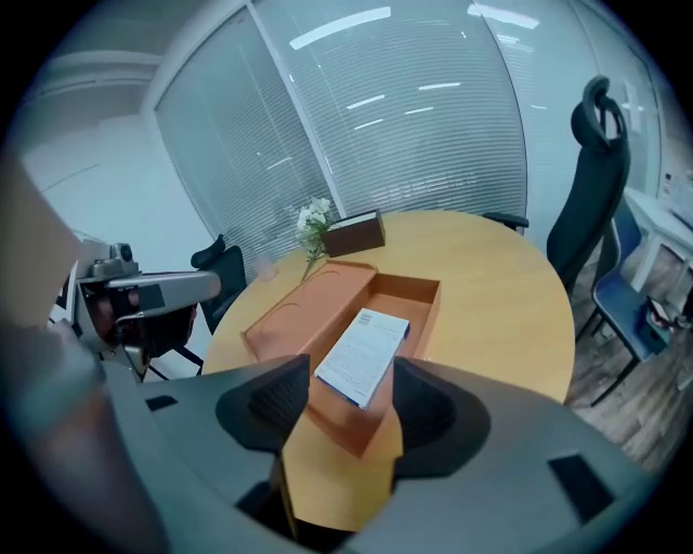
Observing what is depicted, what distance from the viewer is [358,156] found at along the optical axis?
69.8 cm

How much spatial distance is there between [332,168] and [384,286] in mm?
747

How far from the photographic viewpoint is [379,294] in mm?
322

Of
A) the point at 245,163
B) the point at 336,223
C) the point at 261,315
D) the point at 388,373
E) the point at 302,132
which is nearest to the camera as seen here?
the point at 388,373

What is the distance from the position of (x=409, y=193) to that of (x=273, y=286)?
30.56 inches

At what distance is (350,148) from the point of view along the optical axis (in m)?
0.681

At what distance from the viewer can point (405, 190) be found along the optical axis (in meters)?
0.759

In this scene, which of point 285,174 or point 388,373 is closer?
point 388,373

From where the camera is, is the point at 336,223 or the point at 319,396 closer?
the point at 319,396

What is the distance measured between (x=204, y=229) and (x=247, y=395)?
5.144ft

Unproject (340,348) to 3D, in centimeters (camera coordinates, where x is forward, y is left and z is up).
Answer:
(22.6, 1.2, -10.5)

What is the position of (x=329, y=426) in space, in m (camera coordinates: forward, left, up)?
(0.156, 0.023, -0.182)

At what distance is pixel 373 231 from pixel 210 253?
1184 millimetres

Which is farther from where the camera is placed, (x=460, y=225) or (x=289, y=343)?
(x=460, y=225)

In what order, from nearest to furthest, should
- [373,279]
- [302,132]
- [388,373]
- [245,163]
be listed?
[388,373], [373,279], [302,132], [245,163]

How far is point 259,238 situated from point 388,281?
1.101 meters

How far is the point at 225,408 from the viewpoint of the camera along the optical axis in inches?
1.45

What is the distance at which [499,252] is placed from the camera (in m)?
0.298

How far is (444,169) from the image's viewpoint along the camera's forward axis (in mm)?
654

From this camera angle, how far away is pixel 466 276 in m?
0.288

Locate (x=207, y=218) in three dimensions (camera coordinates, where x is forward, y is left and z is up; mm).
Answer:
(1015, 1122, 465)

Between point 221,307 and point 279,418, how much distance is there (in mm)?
718

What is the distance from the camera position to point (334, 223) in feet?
1.966
